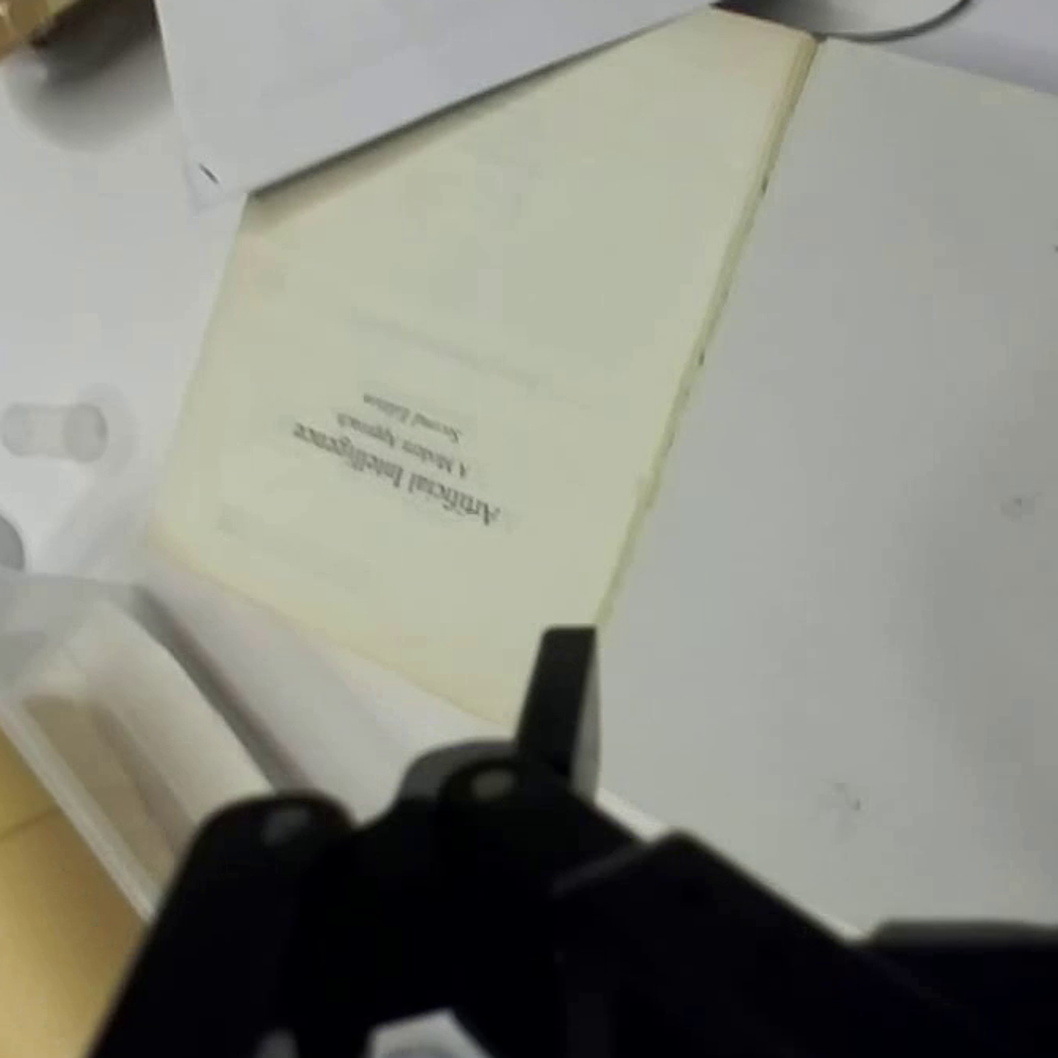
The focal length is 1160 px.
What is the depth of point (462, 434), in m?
0.388
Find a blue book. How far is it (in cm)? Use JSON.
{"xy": [1012, 359], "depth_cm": 32.4}
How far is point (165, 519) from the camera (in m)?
0.431
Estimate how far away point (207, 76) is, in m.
0.404
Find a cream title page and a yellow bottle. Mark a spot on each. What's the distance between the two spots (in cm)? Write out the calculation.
Cream title page: at (427, 359), depth ≈ 39.2 cm
Yellow bottle: at (0, 897), depth ≈ 39.7 cm
Difference across the image ≈ 23.5 cm
Depth difference = 39.7 − 39.2 = 0.5 cm
Distance = √(difference across the image² + depth difference²) = √(23.5² + 0.5²) = 23.5 cm
